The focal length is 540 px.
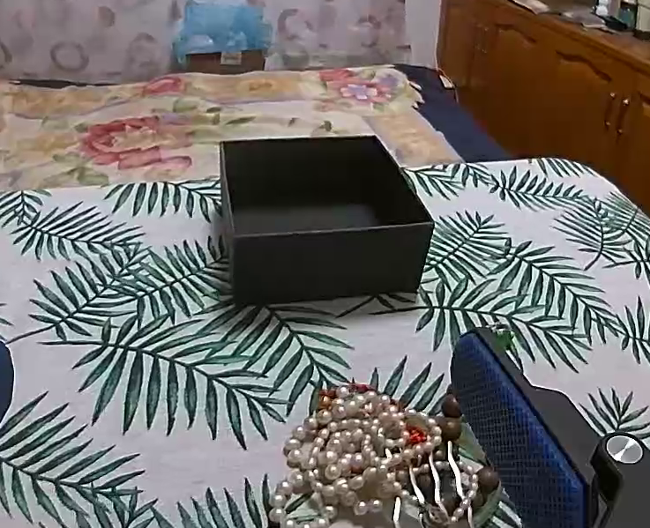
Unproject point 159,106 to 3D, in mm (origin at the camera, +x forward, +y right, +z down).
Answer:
(1302, -422, -402)

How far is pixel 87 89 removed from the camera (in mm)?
1347

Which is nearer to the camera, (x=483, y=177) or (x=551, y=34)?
(x=483, y=177)

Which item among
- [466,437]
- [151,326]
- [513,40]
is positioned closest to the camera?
[466,437]

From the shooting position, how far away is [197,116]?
127.2 centimetres

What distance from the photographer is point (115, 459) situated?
0.25m

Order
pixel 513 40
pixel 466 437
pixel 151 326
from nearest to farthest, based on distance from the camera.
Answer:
pixel 466 437 → pixel 151 326 → pixel 513 40

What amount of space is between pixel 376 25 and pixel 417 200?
203.9 cm

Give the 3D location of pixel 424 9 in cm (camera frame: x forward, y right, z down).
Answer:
(219.5, 47.7, -110.2)

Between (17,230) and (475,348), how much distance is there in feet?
1.27

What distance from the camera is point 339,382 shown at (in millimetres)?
306

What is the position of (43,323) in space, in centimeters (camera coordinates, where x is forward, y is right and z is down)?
(31.1, -17.6, 4.2)

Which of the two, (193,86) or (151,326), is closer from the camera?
(151,326)

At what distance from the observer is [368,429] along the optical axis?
0.865 feet

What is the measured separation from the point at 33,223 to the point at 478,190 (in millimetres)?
391

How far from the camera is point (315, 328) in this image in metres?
0.34

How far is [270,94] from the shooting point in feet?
4.61

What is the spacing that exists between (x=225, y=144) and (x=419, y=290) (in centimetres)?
18.2

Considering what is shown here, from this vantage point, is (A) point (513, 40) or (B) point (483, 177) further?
(A) point (513, 40)

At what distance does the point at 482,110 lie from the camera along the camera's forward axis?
209.0cm

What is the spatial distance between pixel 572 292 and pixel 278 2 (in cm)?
198.7

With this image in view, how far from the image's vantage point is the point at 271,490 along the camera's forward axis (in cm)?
24.8

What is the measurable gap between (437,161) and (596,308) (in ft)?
2.78
